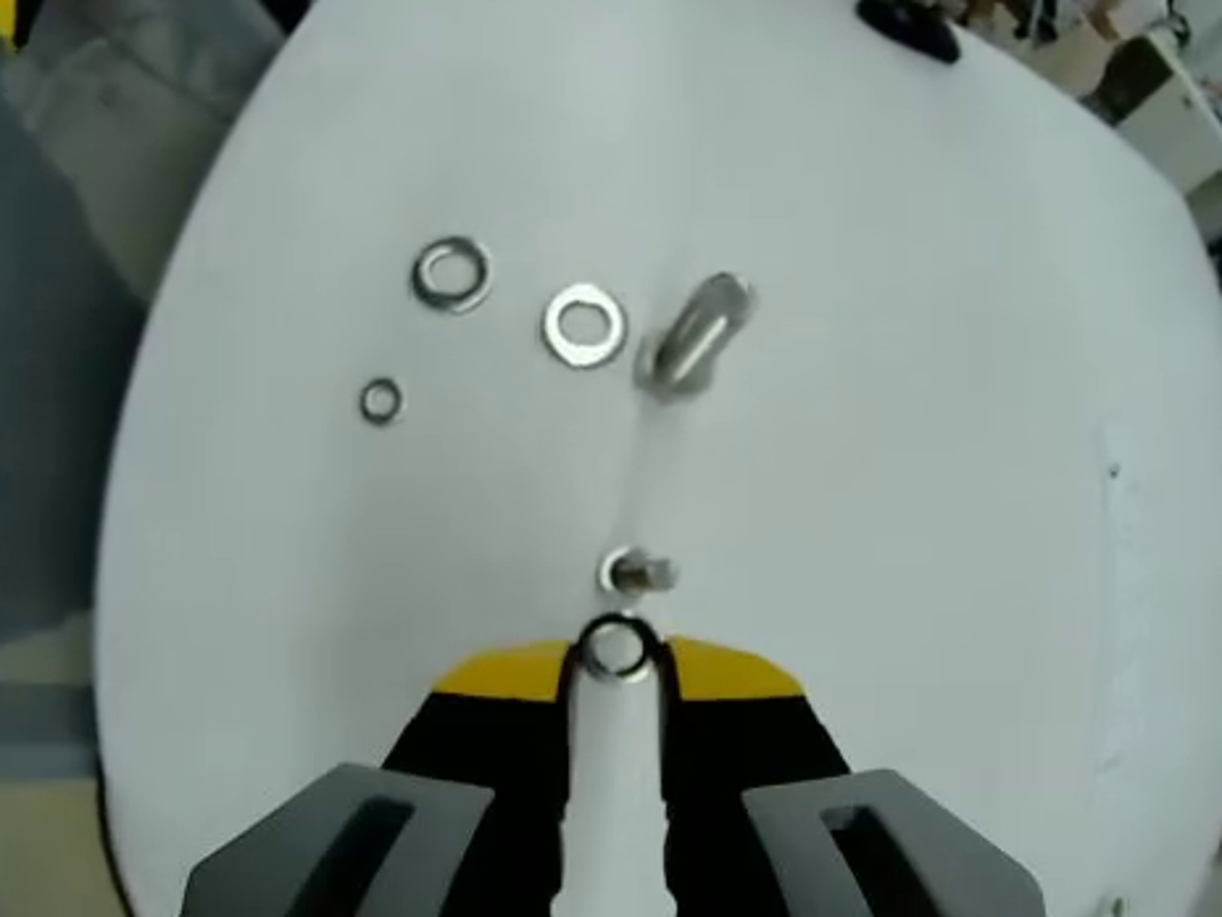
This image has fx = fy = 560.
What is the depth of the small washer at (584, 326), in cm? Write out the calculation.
Physical span ≈ 3.5 cm
Endpoints: (555, 297), (613, 355)
Span in the image = sqrt((613 - 555)^2 + (355 - 297)^2) = 82 px
Depth = focal length * physical span / span in the image = 560 * 3.5 / 82 = 23.9 cm
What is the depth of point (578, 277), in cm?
24.0
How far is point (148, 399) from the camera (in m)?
0.194
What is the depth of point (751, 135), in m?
0.285
